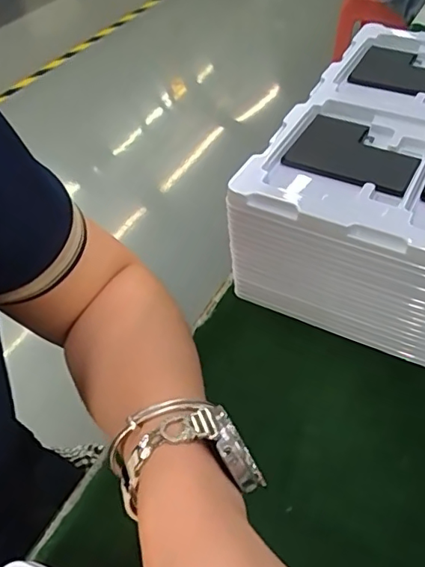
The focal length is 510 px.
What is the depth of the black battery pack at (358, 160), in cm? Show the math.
Edges: (297, 138), (416, 170)
Actual span ≈ 8.9 cm
Apparent span = √((416 − 297)² + (170 − 138)²) = 123 px
Depth = focal length × actual span / apparent span = 510 × 8.9 / 123 = 36.9 cm
